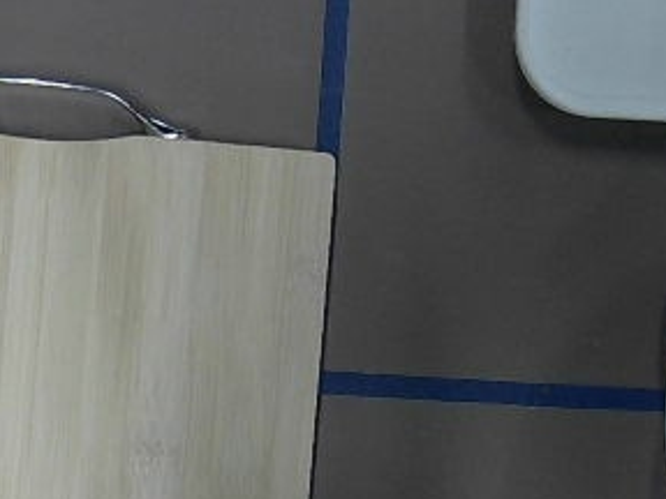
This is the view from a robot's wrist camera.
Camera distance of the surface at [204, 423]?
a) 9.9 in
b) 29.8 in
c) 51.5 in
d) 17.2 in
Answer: d
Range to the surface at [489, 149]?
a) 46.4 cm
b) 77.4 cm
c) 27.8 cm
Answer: a
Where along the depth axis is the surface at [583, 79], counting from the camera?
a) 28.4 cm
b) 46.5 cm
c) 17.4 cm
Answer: b
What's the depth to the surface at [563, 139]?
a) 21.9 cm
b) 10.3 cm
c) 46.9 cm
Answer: c
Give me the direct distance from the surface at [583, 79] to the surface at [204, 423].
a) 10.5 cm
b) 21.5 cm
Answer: b
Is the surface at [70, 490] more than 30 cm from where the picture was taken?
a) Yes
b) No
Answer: a
